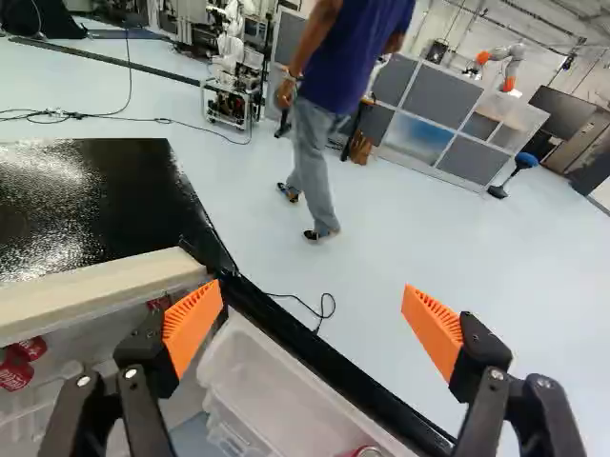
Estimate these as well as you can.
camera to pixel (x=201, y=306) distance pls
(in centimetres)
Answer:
14.9 centimetres
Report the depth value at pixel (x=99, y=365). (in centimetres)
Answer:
55.0 centimetres
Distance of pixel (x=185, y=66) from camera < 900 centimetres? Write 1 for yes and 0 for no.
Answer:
1
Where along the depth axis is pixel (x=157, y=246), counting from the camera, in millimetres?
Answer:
313 millimetres
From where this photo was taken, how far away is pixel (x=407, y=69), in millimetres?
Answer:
2729 millimetres
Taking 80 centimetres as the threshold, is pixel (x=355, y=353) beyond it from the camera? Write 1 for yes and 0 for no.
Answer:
1
